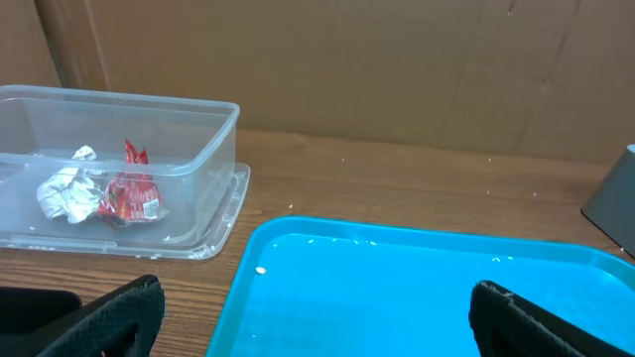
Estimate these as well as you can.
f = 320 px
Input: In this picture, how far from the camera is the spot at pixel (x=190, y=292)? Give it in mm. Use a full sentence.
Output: The z-distance from the camera to the spot at pixel (x=190, y=292) is 289 millimeters.
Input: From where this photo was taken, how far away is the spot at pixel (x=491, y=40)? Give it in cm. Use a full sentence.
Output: The spot at pixel (x=491, y=40) sits 51.7 centimeters from the camera.
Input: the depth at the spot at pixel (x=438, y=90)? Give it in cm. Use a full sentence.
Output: The distance from the camera to the spot at pixel (x=438, y=90) is 56.4 centimeters.
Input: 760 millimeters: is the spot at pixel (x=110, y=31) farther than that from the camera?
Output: no
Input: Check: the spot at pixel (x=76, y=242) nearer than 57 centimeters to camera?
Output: yes
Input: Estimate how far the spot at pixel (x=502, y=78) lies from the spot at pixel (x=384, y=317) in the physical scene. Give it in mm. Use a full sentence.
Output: The 3D distance between the spot at pixel (x=384, y=317) and the spot at pixel (x=502, y=78) comes to 471 millimeters.
